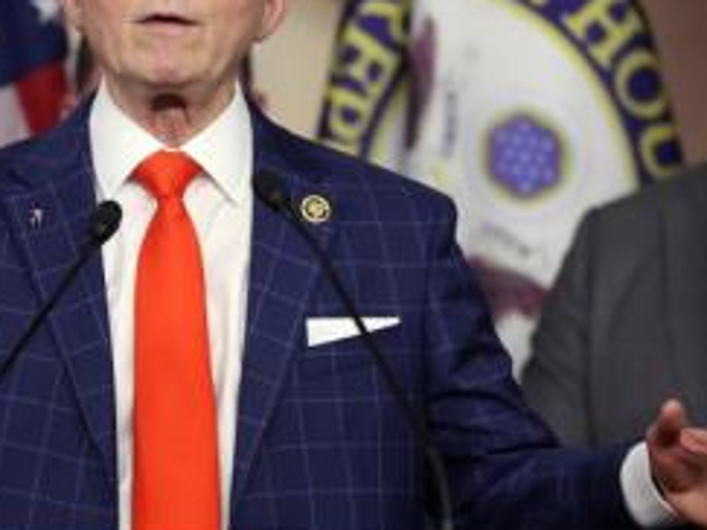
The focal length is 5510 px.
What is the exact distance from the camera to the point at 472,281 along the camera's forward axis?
546cm

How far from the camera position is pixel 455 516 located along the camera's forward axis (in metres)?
5.30

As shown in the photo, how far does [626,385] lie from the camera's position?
7806mm

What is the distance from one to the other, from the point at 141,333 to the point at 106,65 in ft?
1.24

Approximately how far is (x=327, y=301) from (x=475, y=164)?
11.8 feet

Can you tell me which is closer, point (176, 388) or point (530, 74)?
point (176, 388)

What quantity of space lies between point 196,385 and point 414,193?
0.40m

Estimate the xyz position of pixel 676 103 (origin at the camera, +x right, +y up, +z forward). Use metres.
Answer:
(0.60, 0.30, 10.35)

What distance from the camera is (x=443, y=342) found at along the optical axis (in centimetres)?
532

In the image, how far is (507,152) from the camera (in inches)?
349

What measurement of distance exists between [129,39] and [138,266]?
0.23m

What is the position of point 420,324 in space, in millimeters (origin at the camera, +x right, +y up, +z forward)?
(65, -58, 5336)

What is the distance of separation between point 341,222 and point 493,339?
0.63ft

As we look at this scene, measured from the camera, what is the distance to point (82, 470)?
512cm

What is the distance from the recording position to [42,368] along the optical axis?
518cm

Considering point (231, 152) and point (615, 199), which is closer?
point (231, 152)

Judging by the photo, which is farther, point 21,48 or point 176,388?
point 21,48

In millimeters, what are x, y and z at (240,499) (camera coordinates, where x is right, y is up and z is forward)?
(-105, -218, 5127)

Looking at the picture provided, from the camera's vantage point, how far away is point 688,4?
408 inches

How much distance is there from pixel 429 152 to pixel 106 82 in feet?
10.8

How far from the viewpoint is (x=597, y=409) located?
786 centimetres
